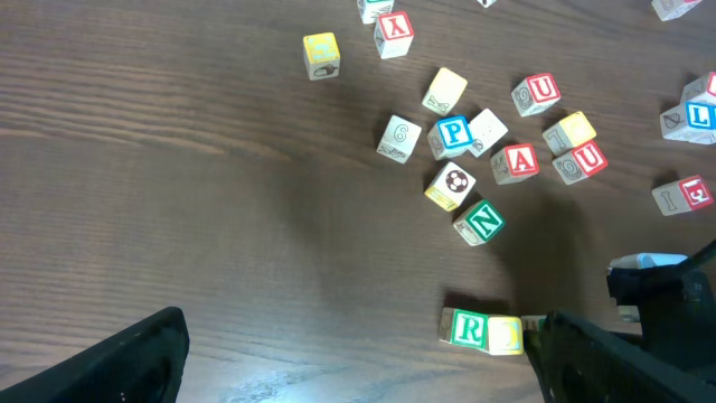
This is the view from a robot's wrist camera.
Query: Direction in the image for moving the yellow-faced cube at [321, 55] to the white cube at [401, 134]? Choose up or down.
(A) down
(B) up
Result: A
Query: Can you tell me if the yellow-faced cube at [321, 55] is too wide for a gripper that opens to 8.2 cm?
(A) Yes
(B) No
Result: B
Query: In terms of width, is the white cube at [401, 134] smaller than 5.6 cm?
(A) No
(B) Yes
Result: B
